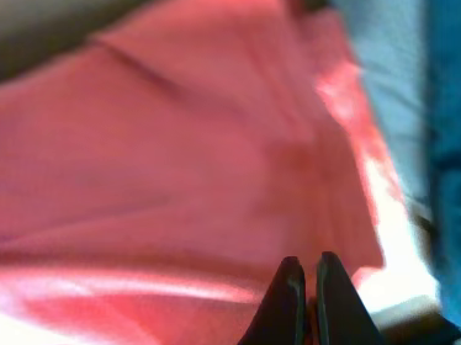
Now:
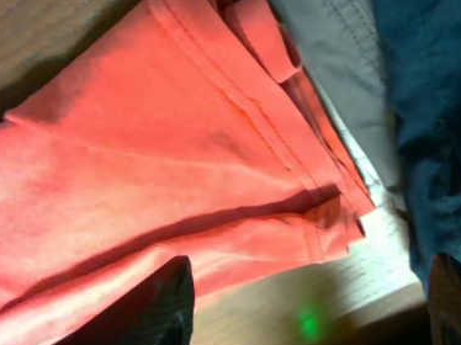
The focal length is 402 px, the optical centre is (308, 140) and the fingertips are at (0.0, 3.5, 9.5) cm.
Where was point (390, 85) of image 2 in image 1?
[431, 106]
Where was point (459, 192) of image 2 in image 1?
out of view
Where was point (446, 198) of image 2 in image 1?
out of view
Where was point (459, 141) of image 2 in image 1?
out of view
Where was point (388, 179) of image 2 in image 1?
[418, 189]
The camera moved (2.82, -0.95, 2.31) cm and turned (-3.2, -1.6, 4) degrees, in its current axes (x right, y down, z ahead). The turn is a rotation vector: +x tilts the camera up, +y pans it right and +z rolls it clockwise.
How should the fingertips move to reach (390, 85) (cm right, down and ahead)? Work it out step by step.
Same point in image 1: (431, 106)
Lens distortion: small
Without the rotation = (431, 106) rotated by (3.2, 1.6, -4) degrees = (441, 74)
Disparity in x = 441 − 390 = 51 px
Pixels from centre = 441 − 308 = 133 px
Depth = (focal length × move right − pixels from centre × move ahead) ÷ disparity = (402 × 2.82 − 133 × 2.31) ÷ 51 = (1133.64 − 307.23) ÷ 51 = 826.41 ÷ 51 = 16.2 cm
Right of the camera = (x − centre x) × depth ÷ focal length = (390 − 308) × 16.2 ÷ 402 = 3.3 cm
Down from the camera = (y − centre y) × depth ÷ focal length = (85 − 140) × 16.2 ÷ 402 = -2.2 cm
From the fingertips = (right, down, depth) − fingertips = (3.3, -2.2, 16.2) − (0.0, 3.5, 9.5) = (3.3, -5.7, 6.7) cm
If I closed now, would that point be between the fingertips? no
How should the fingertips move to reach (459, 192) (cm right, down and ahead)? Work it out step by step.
Same point in image 1: out of view, so can't triangulate
Estimated depth ≈ 16.4 cm
Right of the camera = (x − centre x) × depth ÷ focal length = (459 − 308) × 16.4 ÷ 402 = 6.2 cm
Down from the camera = (y − centre y) × depth ÷ focal length = (192 − 140) × 16.4 ÷ 402 = 2.1 cm
From the fingertips = (right, down, depth) − fingertips = (6.2, 2.1, 16.4) − (0.0, 3.5, 9.5) = (6.2, -1.4, 6.9) cm
If I closed now, would that point be between the fingertips? no
